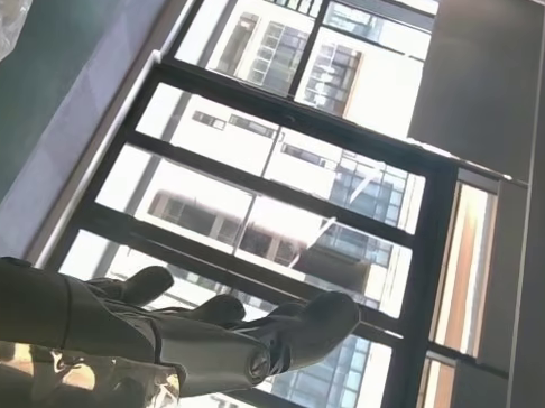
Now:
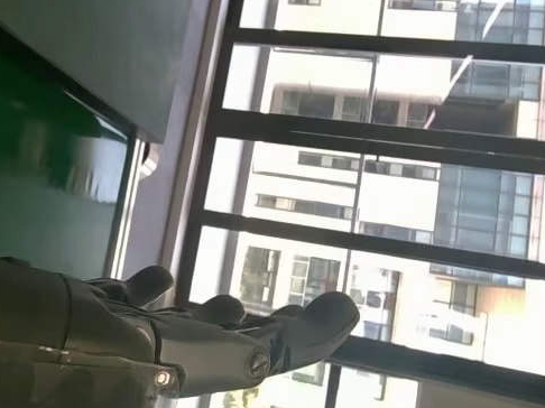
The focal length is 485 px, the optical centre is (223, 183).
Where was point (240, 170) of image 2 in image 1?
[97, 271]
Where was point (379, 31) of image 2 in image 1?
[263, 173]
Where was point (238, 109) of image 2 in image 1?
[111, 207]
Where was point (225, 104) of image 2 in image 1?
[99, 199]
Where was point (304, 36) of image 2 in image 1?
[195, 157]
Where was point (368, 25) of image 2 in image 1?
[255, 164]
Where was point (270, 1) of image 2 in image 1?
[173, 117]
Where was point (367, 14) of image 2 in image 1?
[258, 152]
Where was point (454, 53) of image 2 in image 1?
[321, 212]
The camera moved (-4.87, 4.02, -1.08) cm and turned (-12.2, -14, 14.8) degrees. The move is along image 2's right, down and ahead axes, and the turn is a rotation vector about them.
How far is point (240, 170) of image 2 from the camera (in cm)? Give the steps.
Same point in image 1: (97, 271)
Lens distortion: small
Corrected for the turn = (97, 271) rotated by (12.2, 14, -14.8) degrees = (231, 179)
Parallax in x = 231 - 240 = -9 px, too small to triangulate
Depth by eye ≈ 221.7 cm
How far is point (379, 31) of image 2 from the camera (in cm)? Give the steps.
Same point in image 1: (263, 173)
Lens distortion: small
Corrected for the turn = (263, 173) rotated by (12.2, 14, -14.8) degrees = (371, 38)
Parallax in x = 371 - 379 = -8 px, too small to triangulate
Depth by eye ≈ 213.7 cm
